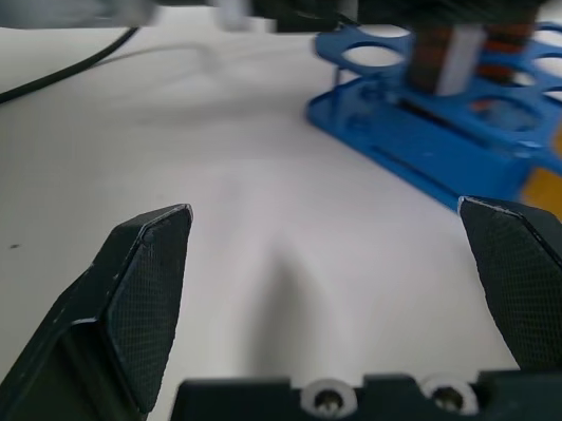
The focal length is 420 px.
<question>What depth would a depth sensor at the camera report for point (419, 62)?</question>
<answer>17.8 centimeters</answer>
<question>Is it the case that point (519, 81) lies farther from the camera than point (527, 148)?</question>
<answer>Yes</answer>
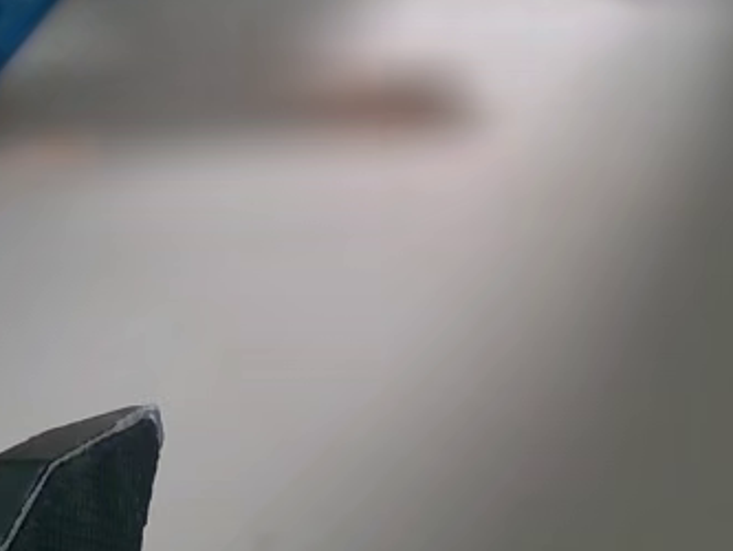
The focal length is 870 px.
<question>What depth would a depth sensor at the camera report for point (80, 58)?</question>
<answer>22.2 centimeters</answer>
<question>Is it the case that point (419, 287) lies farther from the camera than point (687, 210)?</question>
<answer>No</answer>
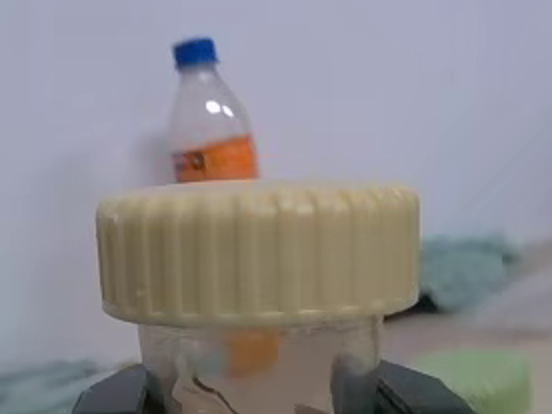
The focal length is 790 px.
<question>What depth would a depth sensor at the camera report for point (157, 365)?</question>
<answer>7.8 centimeters</answer>
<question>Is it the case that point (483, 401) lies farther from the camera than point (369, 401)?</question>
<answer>Yes</answer>
